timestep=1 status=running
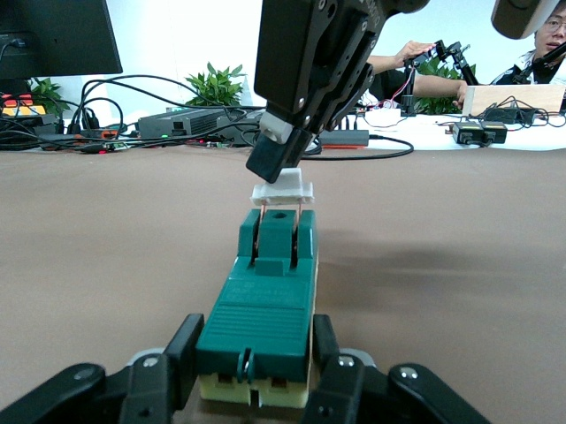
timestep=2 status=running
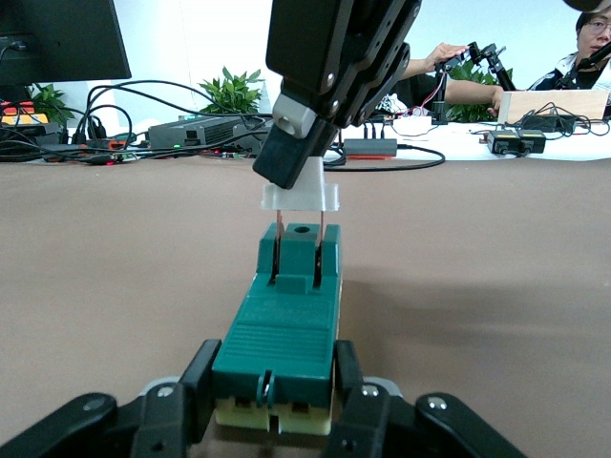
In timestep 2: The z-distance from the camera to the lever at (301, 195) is 7.2 inches.
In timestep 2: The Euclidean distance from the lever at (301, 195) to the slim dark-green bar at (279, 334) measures 2.7 inches.
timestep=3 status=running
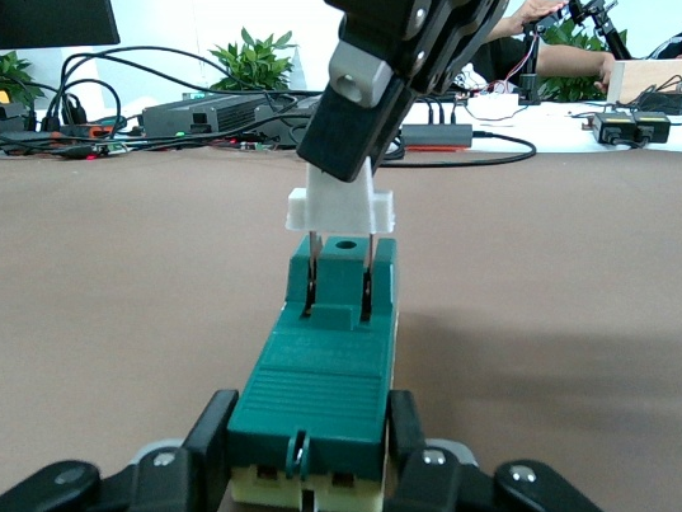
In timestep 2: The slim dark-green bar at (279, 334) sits 5.9 inches from the camera.
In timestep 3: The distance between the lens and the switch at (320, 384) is 5.9 inches.
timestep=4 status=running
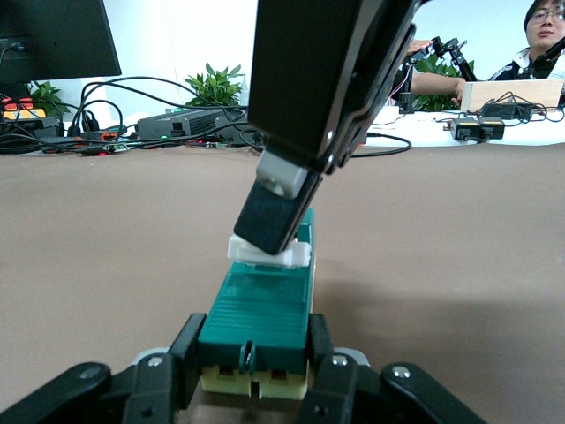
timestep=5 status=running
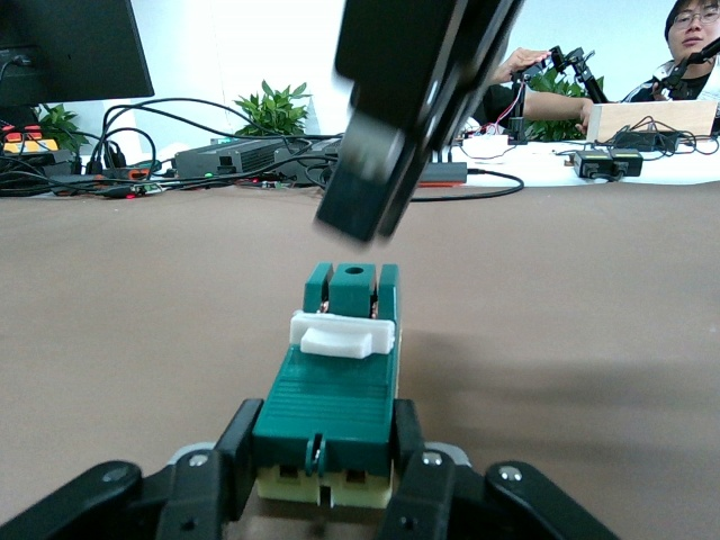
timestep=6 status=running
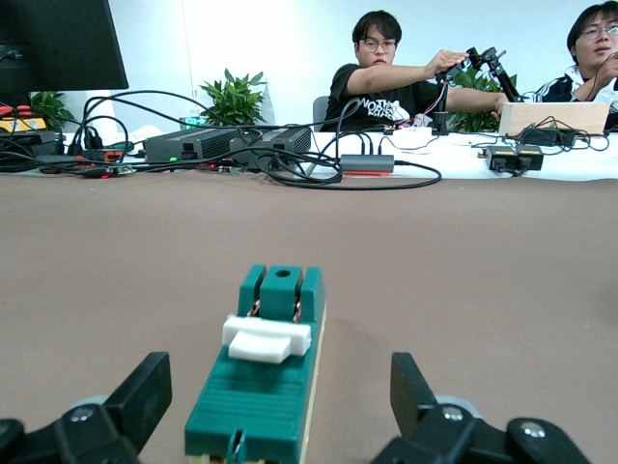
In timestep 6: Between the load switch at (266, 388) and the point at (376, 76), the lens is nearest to the load switch at (266, 388).
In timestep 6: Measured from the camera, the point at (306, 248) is 14.1 inches away.
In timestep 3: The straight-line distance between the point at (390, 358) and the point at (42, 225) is 14.2 inches.
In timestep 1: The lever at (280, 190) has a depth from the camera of 8.6 inches.
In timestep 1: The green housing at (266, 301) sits 6.1 inches from the camera.
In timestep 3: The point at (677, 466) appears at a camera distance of 6.0 inches.
